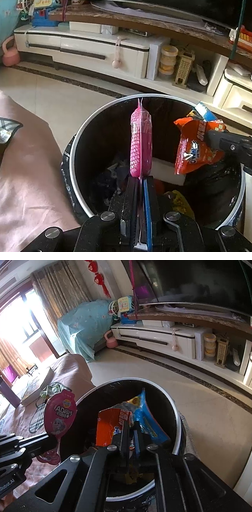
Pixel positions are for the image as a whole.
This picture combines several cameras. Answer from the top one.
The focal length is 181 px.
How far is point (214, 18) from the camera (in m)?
0.741
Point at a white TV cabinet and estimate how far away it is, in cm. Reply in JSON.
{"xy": [94, 49], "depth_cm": 92.6}
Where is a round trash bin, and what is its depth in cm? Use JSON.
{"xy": [86, 131], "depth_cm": 20.2}
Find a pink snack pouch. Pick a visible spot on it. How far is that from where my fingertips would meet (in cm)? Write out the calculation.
Where the fingertips would meet: pixel (137, 183), depth ≈ 13.1 cm
Pink snack pouch: pixel (141, 143), depth ≈ 12.2 cm
Forward = object depth - fingertip depth = 12.2 - 13.1 = -0.9 cm
Right of the fingertips ≈ 0.3 cm
Down from the fingertips ≈ -3.0 cm
Straight-line distance = √(forward² + right² + down²) = √((-0.9)² + 0.3² + (-3.0)²) = 3.1 cm
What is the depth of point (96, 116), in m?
0.215
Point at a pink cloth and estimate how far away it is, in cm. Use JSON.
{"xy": [15, 207], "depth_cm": 14.9}
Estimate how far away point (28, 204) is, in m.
0.152
